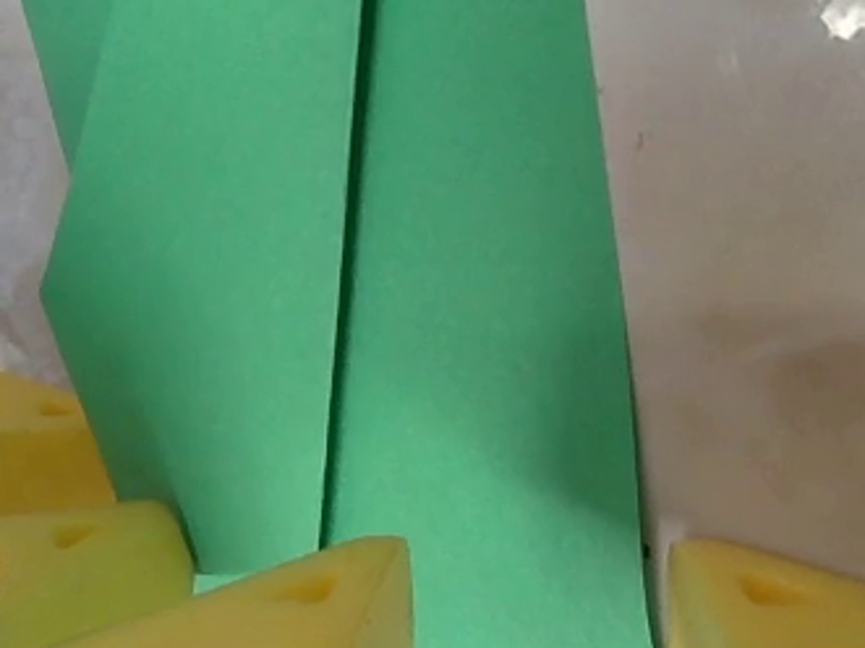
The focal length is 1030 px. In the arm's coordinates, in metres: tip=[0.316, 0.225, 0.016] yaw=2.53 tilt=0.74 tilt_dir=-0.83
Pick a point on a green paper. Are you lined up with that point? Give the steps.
Green paper: at (189, 288)
Spot straight below the gripper: (592, 548)
Gap right in the picture ~ -0.054 m
Gap up in the picture ~ 0.015 m
Picture right, in the arm's axes = (cos(yaw), sin(yaw)) = (cos(2.53), sin(2.53)) = (-0.819, 0.574)
Picture up, in the arm's axes = (-sin(yaw), cos(yaw)) = (-0.574, -0.819)
Move = gap right * picture right + gap up * picture up = -0.054 * (-0.819, 0.574) + 0.015 * (-0.574, -0.819) = (0.036, -0.043) m
Target = tip + move = (0.316, 0.225) + (0.036, -0.043) = (0.352, 0.182) m
Distance to move = sqrt(0.036**2 + (-0.043)**2) = 0.056 m
Lined up (within 0.02 m)? 0.056 >= 0.02, so no
